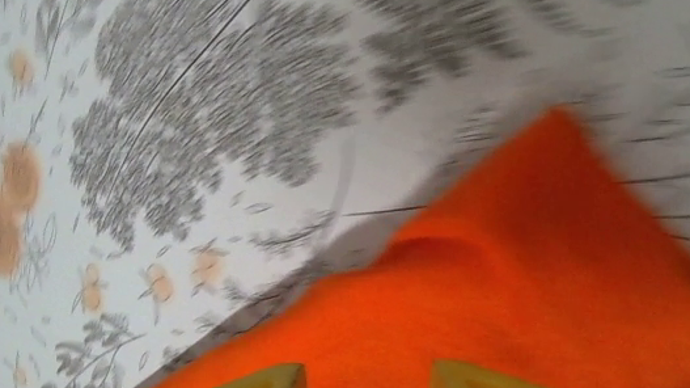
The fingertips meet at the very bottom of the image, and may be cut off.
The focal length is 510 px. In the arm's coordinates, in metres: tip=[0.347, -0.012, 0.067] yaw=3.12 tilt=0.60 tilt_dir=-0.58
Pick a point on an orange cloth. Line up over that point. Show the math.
Orange cloth: pixel (537, 274)
Spot straight below the gripper: (457, 304)
Gap right in the image ≈ 0.021 m
Gap up in the image ≈ 0.010 m
Image right, in the arm's axes = (cos(yaw), sin(yaw)) = (cos(3.12), sin(3.12)) = (-1.000, 0.022)
Image up, in the arm's axes = (-sin(yaw), cos(yaw)) = (-0.022, -1.000)
Move = gap right * image right + gap up * image up = 0.021 * (-1.000, 0.022) + 0.010 * (-0.022, -1.000) = (-0.021, -0.010) m
Target = tip + move = (0.347, -0.012) + (-0.021, -0.010) = (0.326, -0.022) m
Length of the move = sqrt((-0.021)^2 + (-0.010)^2) = 0.023 m
Lined up before the move (within 0.02 m)? 0.023 >= 0.02, so no
